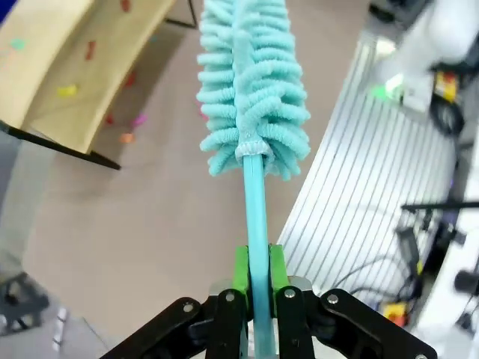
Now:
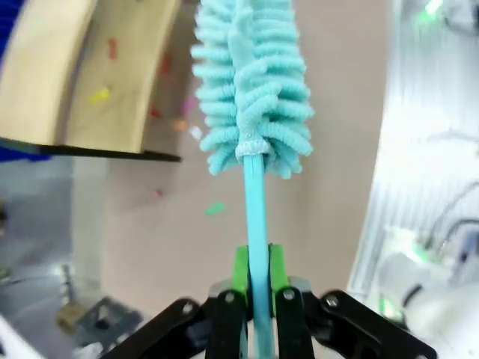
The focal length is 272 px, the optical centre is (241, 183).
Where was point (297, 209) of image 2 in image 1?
[207, 240]
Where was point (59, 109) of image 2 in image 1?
[32, 103]
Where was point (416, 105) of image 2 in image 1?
[344, 174]
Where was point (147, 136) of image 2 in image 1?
[96, 140]
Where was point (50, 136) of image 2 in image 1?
[18, 123]
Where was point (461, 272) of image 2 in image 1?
hidden
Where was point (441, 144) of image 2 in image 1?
[359, 214]
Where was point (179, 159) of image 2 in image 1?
[119, 168]
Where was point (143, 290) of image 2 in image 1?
[57, 276]
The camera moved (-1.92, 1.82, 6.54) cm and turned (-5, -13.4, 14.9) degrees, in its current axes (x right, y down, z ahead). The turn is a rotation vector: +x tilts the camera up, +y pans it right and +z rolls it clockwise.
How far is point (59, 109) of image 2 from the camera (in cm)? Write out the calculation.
Match in image 1: (32, 103)
Lens distortion: too large to triangulate
Estimated depth ≈ 24.2 cm
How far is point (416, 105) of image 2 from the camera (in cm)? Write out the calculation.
Match in image 1: (344, 174)
Lens distortion: too large to triangulate
Estimated depth ≈ 57.7 cm
